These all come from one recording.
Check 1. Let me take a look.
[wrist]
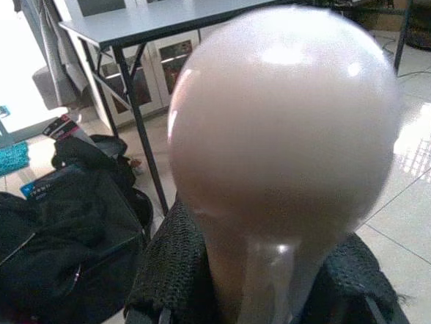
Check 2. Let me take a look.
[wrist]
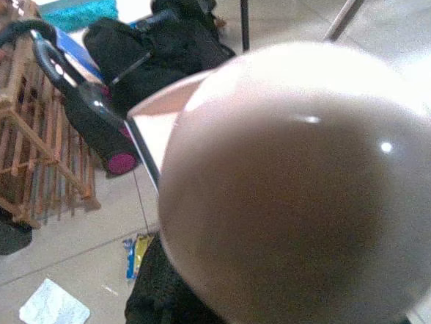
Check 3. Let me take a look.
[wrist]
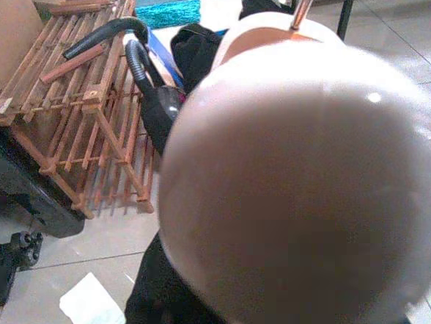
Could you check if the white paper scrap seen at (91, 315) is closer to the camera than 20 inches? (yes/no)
no
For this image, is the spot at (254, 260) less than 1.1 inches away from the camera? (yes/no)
no
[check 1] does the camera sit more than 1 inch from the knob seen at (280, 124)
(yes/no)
yes
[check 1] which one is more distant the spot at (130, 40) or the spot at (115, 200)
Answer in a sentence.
The spot at (115, 200) is farther.
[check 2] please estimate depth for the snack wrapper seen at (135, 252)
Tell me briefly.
About 32.9 inches from the camera.
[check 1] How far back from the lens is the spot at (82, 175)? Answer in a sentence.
It's 40.2 inches away.
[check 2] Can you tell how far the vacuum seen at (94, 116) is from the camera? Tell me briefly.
Close to 33.9 inches.
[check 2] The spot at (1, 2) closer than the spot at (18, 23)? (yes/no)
no
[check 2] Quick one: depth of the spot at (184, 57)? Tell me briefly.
About 36.1 inches.
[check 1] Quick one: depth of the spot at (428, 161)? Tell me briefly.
Approximately 45.6 inches.
